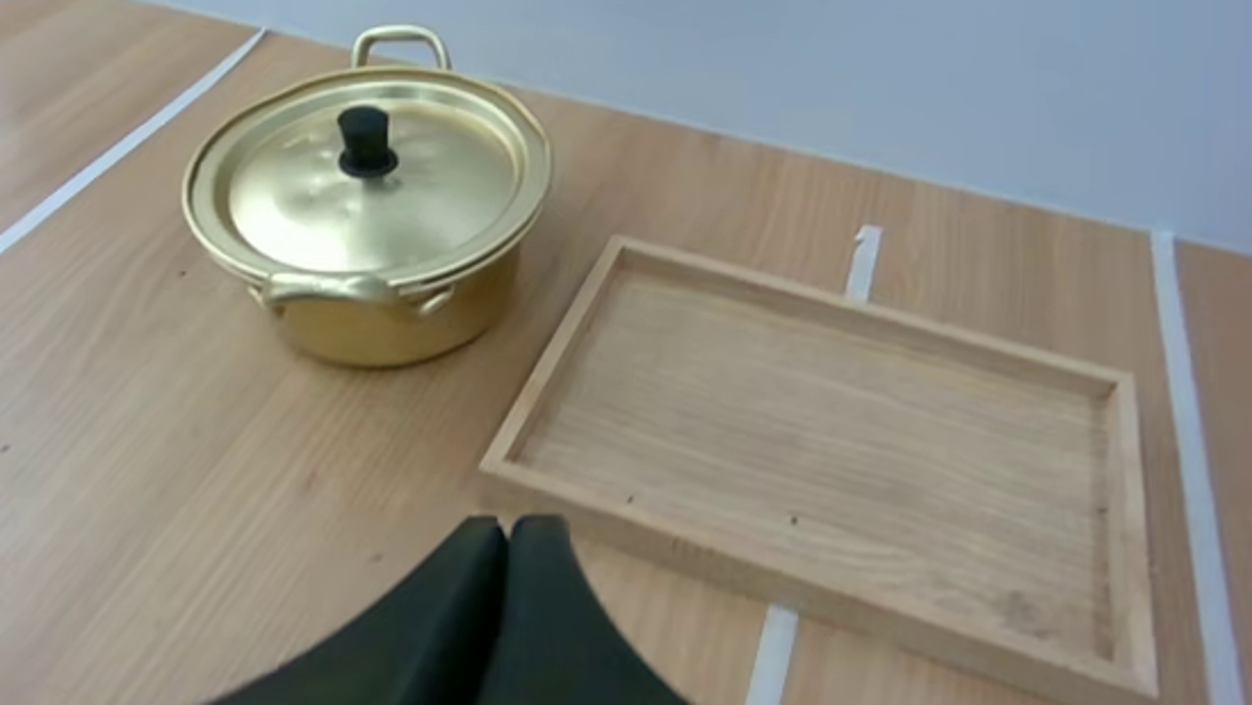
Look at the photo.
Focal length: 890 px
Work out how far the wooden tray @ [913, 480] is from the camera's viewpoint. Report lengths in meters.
It's about 0.390m away.
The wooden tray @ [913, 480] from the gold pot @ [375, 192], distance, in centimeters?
Approximately 27.4cm.
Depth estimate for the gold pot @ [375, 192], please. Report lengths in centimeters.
The gold pot @ [375, 192] sits about 40.5cm away.
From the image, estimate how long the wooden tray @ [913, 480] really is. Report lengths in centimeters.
I'd say 26.4cm.
